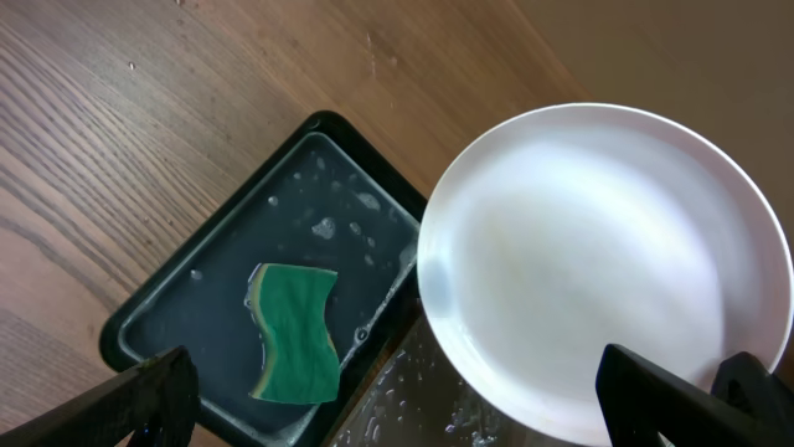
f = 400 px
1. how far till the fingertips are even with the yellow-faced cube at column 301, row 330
no yellow-faced cube visible
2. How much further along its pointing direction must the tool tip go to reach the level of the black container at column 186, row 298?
0.198 metres
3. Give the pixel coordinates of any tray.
column 416, row 397
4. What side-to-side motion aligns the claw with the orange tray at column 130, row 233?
not found
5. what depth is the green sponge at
0.352 metres
